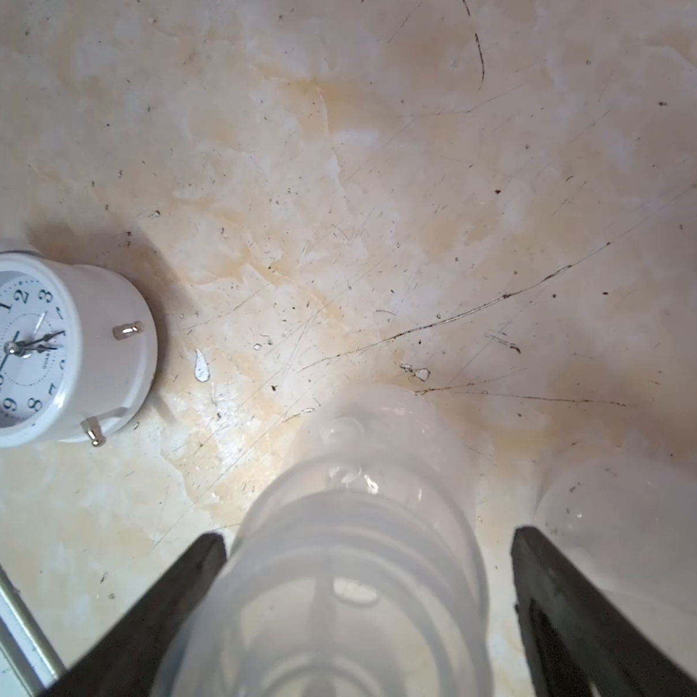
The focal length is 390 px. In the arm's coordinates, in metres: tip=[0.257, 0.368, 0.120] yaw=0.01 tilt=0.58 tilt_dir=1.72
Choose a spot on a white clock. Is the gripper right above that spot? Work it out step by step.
White clock: pixel (40, 342)
Where the gripper would land: (384, 473)
Offset right in the image ≈ -0.154 m
Offset up in the image ≈ 0.058 m
Image right, in the arm's axes = (cos(yaw), sin(yaw)) = (cos(0.01), sin(0.01)) = (1.000, 0.010)
Image up, in the arm's axes = (-sin(yaw), cos(yaw)) = (-0.010, 1.000)
Move = offset right · image right + offset up · image up = -0.154 · (1.000, 0.010) + 0.058 · (-0.010, 1.000) = (-0.155, 0.056) m
Target = tip + move = (0.257, 0.368) + (-0.155, 0.056) = (0.102, 0.424) m
Length of the move = √((-0.155)² + 0.056²) = 0.165 m
Lined up (within 0.02 m)? 0.165 ≥ 0.02, so no
